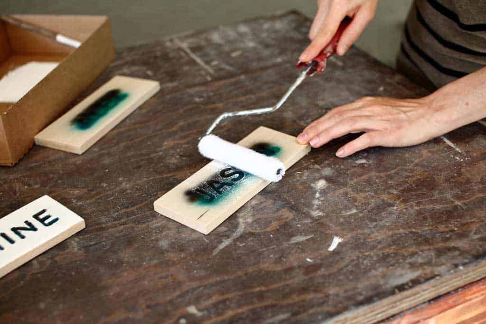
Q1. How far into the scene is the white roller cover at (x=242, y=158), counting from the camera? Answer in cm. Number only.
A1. 91.7

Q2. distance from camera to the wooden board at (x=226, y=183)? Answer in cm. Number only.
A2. 91.2

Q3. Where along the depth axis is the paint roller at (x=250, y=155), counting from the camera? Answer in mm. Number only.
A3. 915

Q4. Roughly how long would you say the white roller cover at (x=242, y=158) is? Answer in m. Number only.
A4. 0.109

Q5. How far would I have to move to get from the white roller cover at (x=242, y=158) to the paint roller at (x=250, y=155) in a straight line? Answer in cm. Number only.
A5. 1.1

